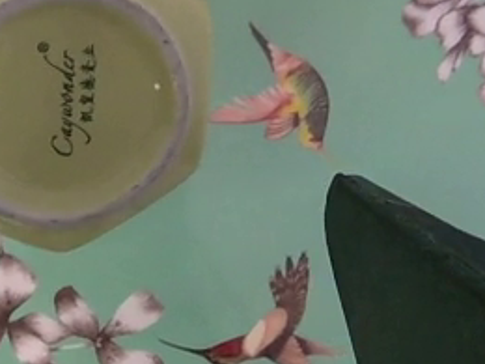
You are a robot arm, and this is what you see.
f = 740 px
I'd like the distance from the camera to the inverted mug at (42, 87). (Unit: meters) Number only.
0.126
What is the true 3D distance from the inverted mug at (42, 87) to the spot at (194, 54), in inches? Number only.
1.2
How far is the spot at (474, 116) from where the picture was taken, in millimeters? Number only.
312
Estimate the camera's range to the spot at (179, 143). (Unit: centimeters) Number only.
14.1
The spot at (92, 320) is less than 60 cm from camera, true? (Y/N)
Y
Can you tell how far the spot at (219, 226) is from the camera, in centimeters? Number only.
28.8
